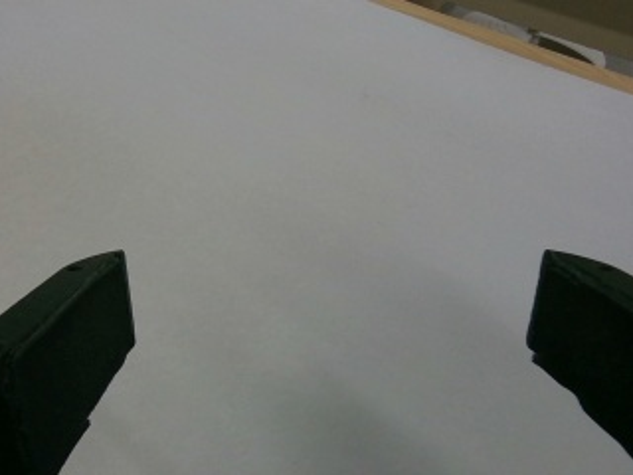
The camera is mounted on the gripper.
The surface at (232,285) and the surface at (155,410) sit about 2.0 inches from each other.
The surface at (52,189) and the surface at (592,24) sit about 55.0 inches from each other.
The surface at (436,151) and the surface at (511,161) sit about 1.7 inches from each other.
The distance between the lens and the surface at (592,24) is 45.8 inches.
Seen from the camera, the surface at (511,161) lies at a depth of 9.6 inches.
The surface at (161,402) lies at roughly 5.1 inches from the camera.
